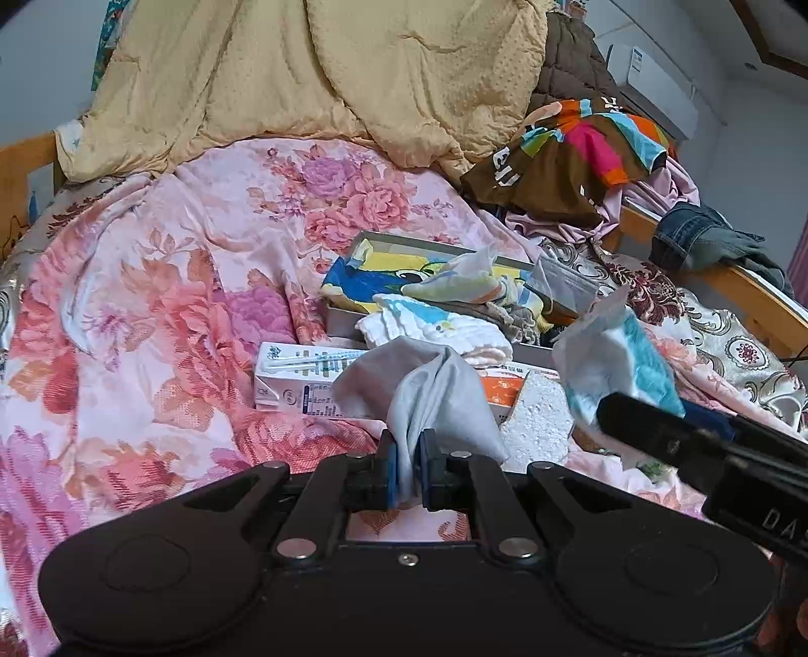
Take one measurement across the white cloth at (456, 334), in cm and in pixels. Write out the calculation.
Physical size ≈ 14.3 cm
Edge pixels: (363, 317), (510, 344)
Size in the image = √((510 − 363)² + (344 − 317)²) = 149 px
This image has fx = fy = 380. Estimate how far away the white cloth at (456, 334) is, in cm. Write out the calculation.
Distance = focal length × physical size ÷ size in the image = 380 × 14.3 ÷ 149 = 36.5 cm
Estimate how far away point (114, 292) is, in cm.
21.9
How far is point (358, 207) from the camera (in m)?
0.691
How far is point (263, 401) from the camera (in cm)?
27.1
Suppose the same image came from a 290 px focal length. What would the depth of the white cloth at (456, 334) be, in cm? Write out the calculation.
Distance = focal length × physical size ÷ size in the image = 290 × 14.3 ÷ 149 = 27.8 cm
